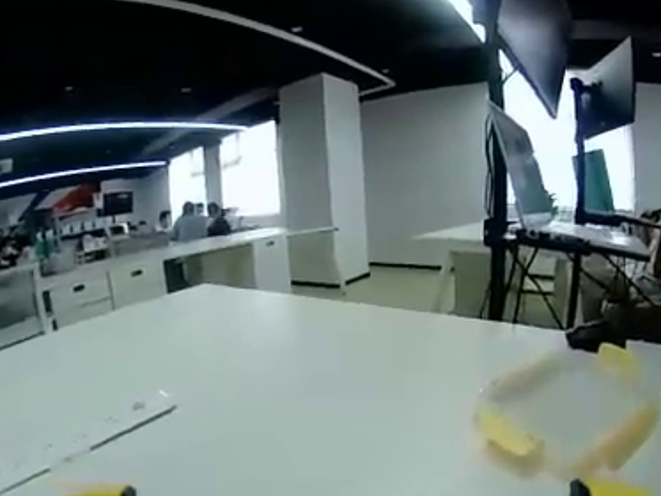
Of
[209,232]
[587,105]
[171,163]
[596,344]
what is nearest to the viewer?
[596,344]

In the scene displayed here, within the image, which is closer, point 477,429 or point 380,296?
point 477,429

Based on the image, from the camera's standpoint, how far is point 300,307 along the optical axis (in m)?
0.765

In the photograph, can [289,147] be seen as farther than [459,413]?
Yes

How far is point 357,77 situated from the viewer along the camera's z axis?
464.3cm

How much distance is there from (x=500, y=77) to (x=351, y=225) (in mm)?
3823

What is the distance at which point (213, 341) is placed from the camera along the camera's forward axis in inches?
23.32

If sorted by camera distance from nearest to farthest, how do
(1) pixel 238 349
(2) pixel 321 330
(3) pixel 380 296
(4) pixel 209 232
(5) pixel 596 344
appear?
(5) pixel 596 344 < (1) pixel 238 349 < (2) pixel 321 330 < (3) pixel 380 296 < (4) pixel 209 232

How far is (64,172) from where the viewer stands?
469.0 cm

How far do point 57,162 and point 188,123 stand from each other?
86.89 inches

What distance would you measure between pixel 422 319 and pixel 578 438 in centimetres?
39.2

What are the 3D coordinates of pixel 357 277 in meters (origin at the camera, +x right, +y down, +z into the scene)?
(0.330, 0.361, 4.628)

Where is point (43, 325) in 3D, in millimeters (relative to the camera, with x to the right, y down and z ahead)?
(-1536, 321, 1522)

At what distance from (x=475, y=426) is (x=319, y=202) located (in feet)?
13.655

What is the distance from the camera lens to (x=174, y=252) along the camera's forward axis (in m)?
2.770

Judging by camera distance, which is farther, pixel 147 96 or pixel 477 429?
pixel 147 96

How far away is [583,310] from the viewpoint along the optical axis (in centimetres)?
173.5

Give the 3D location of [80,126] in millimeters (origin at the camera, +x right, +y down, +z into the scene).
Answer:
(-3142, -1699, 3800)

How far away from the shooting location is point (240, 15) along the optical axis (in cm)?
274.9

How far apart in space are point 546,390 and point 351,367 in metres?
0.242

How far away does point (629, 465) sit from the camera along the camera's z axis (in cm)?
19.2

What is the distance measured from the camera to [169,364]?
1.656 ft

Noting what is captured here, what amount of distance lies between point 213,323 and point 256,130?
5506 mm
